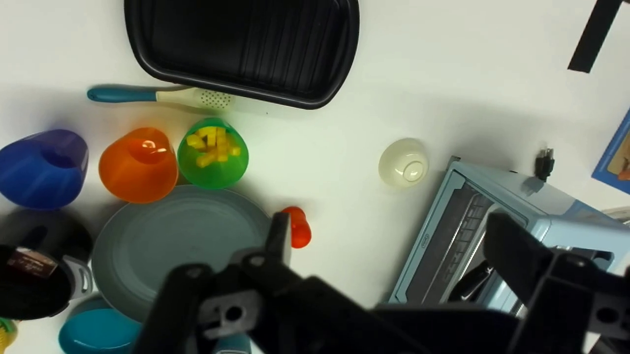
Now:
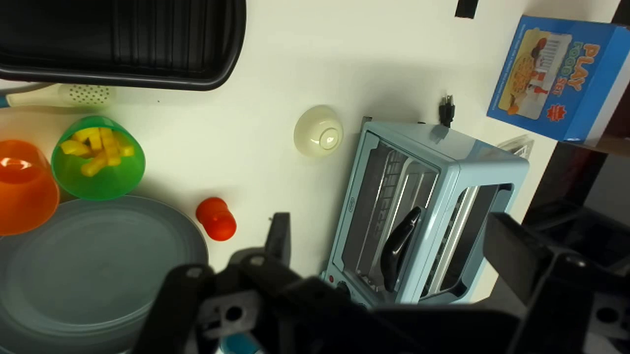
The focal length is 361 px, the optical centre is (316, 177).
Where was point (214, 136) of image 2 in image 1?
[307, 151]
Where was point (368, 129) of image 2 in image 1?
[455, 169]
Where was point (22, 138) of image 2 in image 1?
[159, 127]
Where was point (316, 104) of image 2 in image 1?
[406, 136]
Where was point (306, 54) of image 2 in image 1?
[405, 89]
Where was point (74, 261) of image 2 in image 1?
[171, 238]
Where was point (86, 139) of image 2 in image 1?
[205, 136]
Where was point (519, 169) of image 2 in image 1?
[622, 239]
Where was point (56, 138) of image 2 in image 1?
[184, 131]
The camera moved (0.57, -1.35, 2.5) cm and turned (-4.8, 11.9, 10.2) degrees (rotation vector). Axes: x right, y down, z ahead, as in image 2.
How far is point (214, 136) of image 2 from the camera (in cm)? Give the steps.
Match in image 1: (307, 151)
Lens distortion: small
Without the rotation = (307, 151) rotated by (4.8, -11.9, -10.2) degrees = (223, 128)
Shift in x = 223 - 214 = 9 px, too small to triangulate
Estimated depth ≈ 47.8 cm
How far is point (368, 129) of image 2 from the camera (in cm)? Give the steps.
Match in image 1: (455, 169)
Lens distortion: small
Without the rotation = (455, 169) rotated by (4.8, -11.9, -10.2) degrees = (369, 123)
Shift in y = 123 - 129 = -6 px, too small to triangulate
Estimated depth ≈ 55.7 cm
